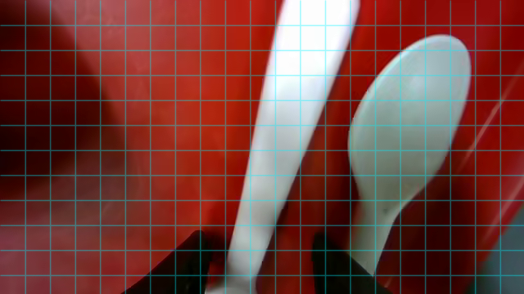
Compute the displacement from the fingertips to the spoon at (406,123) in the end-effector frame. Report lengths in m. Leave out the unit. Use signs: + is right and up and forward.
0.050, 0.041, 0.013

